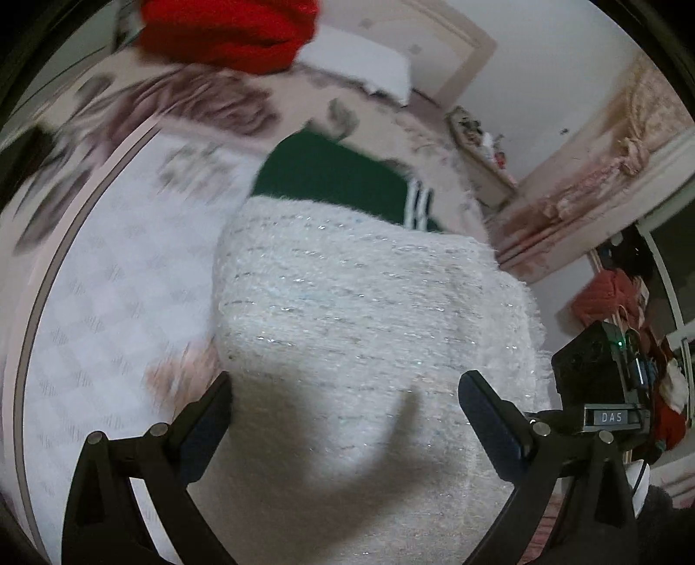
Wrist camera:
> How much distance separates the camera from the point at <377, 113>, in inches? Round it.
Roughly 28 inches
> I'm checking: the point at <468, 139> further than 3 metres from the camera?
No
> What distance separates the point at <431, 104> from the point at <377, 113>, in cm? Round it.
Roughly 61 centimetres
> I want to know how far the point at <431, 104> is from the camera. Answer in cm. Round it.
Roughly 105 centimetres
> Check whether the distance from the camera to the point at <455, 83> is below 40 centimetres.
No
